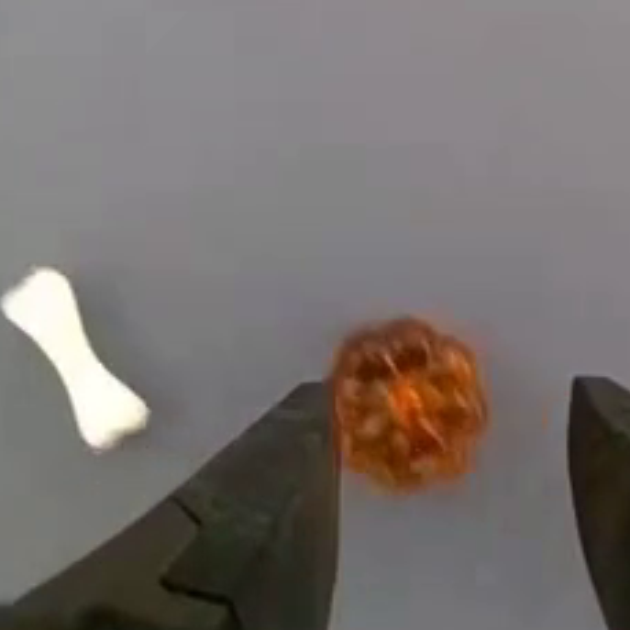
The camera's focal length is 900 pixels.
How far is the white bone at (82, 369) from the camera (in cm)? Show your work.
Physical size ≈ 2.5 cm
Endpoints: (25, 279), (123, 435)
Size in the image = √((123 − 25)² + (435 − 279)²) = 184 px
Depth = focal length × physical size ÷ size in the image = 900 × 2.5 ÷ 184 = 12.2 cm
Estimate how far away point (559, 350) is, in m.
0.129
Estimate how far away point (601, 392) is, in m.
0.100
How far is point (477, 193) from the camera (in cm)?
12.9
